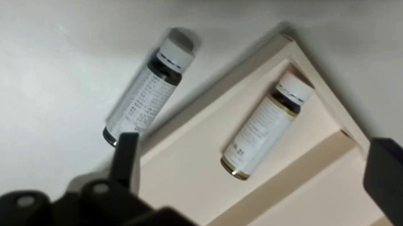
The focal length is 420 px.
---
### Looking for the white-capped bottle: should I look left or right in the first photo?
Right

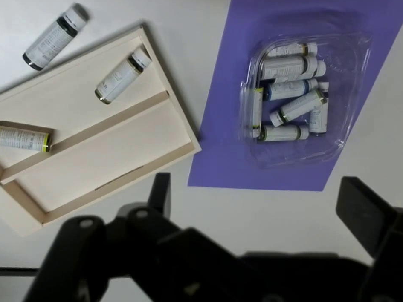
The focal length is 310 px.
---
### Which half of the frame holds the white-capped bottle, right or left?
Left

